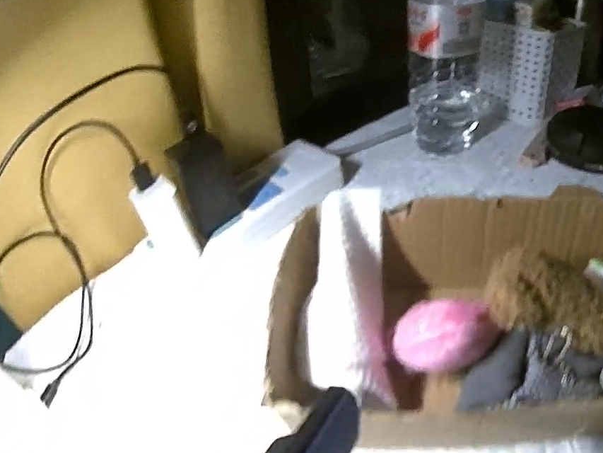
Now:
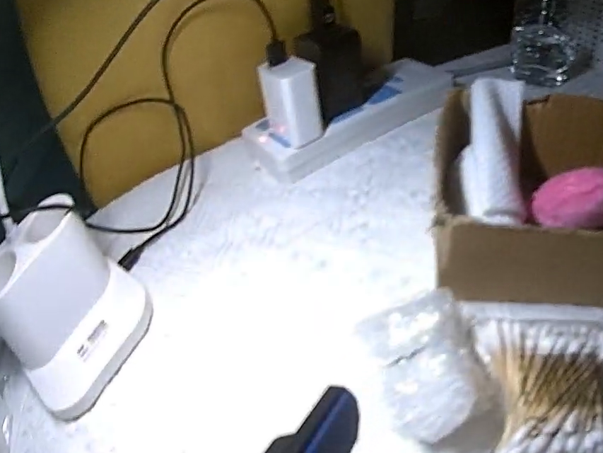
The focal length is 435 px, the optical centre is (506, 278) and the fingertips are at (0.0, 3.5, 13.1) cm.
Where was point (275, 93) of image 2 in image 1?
[145, 221]
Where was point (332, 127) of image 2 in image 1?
[213, 242]
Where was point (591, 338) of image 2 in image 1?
out of view
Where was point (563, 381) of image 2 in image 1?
out of view
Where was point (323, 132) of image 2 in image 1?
[204, 249]
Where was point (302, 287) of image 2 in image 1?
[174, 437]
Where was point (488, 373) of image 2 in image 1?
out of view
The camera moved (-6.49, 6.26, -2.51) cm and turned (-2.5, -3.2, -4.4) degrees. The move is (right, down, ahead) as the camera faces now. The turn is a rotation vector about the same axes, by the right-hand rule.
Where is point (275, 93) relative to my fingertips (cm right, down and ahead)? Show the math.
In image 1: (145, 221)
Lens distortion: too large to triangulate
Estimated depth ≈ 24.9 cm
Right of the camera ≈ -15.9 cm
Down from the camera ≈ -12.7 cm
Offset = (right, down, depth) − fingertips = (-15.9, -12.7, 24.9) − (0.0, 3.5, 13.1) = (-15.9, -16.2, 11.8) cm
Would closing now pinch that exact spot? no
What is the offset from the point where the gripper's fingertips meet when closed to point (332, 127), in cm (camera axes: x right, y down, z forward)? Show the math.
In image 1: (213, 242)
Lens distortion: too large to triangulate
Estimated depth ≈ 29.7 cm
Right of the camera ≈ -13.2 cm
Down from the camera ≈ -11.4 cm
Offset = (right, down, depth) − fingertips = (-13.2, -11.4, 29.7) − (0.0, 3.5, 13.1) = (-13.2, -14.9, 16.6) cm
Would closing now pinch that exact spot? no
